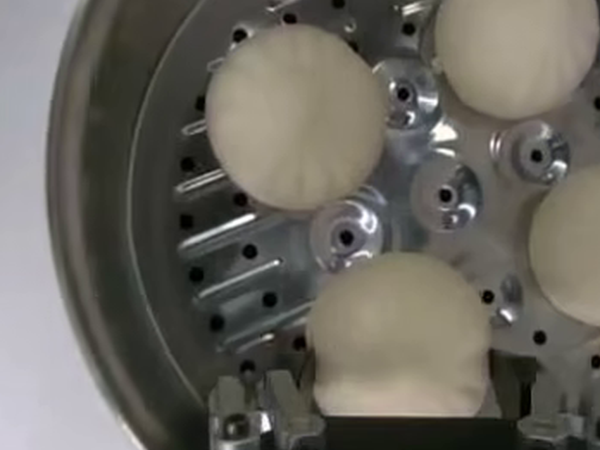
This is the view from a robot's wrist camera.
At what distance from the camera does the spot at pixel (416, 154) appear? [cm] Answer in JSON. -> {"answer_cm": 25.5}
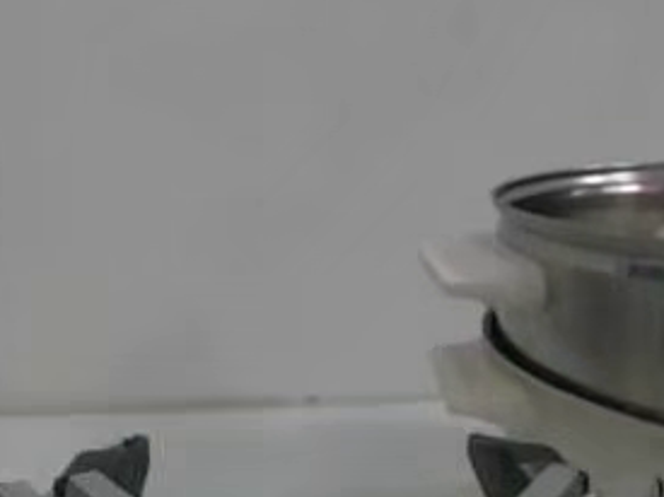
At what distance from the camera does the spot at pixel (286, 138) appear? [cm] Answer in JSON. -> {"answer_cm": 66.1}
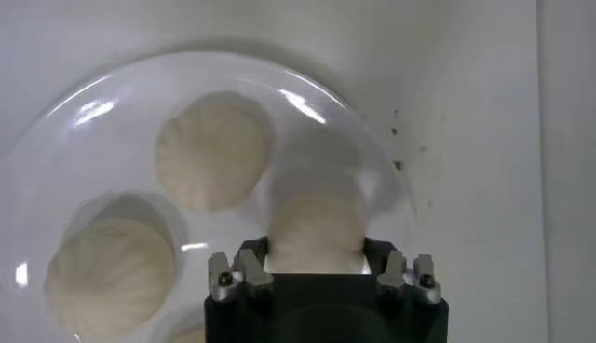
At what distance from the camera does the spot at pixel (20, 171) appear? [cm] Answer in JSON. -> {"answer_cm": 23.0}
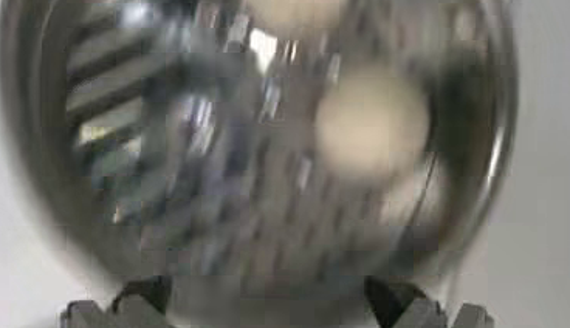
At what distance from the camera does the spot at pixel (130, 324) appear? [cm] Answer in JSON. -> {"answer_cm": 15.7}
